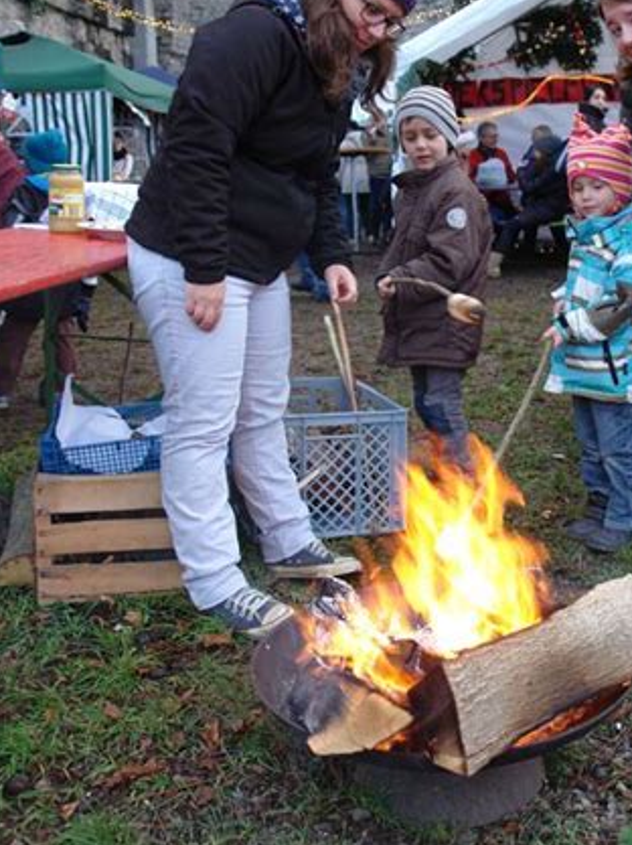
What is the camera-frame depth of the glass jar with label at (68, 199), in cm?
449.8
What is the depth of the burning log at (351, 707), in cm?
201.0
